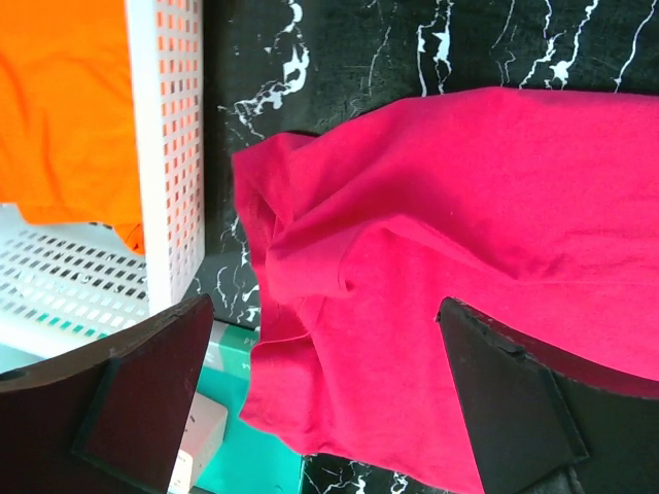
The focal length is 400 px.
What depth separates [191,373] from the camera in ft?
0.424

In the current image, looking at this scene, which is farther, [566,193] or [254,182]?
[254,182]

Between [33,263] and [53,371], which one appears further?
[33,263]

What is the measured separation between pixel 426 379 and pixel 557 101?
0.697 ft

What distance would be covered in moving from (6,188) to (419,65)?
0.333 m

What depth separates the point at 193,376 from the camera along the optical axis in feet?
0.428

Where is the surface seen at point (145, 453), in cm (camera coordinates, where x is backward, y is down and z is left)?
(-9.8, 5.0, 4.6)

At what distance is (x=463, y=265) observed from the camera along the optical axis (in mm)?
271

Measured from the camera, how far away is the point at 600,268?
246 mm

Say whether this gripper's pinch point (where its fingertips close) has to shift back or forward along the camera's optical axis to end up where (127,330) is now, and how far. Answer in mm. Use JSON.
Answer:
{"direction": "back", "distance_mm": 45}

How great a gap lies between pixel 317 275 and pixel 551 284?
15.4cm

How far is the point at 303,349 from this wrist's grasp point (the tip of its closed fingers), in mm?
180

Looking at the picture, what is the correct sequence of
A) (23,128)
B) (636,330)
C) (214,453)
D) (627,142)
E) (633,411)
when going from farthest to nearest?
(214,453), (23,128), (636,330), (627,142), (633,411)

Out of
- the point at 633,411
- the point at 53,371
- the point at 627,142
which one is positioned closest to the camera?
the point at 633,411

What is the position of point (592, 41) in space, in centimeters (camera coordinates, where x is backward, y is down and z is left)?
(-20.9, -11.0, -13.7)

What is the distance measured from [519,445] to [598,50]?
215 millimetres

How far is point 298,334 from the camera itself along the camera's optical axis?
0.312m

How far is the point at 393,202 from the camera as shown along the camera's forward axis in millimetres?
249

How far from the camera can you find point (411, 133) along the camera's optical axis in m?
0.240

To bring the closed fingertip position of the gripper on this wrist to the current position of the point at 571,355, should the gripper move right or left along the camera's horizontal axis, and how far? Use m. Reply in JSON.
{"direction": "right", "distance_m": 0.058}

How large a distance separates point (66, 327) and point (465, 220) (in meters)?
0.285

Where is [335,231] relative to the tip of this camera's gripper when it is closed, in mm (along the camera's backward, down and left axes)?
(-101, -32, -4)

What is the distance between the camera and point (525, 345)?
9.7cm

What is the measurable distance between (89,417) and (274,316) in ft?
0.815

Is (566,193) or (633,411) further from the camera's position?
(566,193)

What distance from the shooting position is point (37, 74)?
10.94 inches

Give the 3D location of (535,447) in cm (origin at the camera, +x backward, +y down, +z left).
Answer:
(-8.2, 4.1, -4.3)
